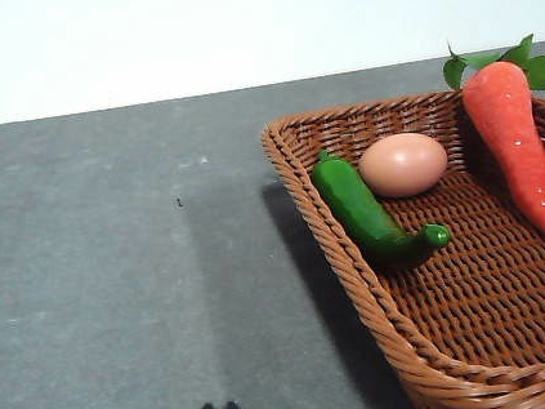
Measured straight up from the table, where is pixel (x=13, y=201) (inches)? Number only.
0.0

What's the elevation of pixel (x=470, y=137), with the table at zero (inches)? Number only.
1.4

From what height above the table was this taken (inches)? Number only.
8.6

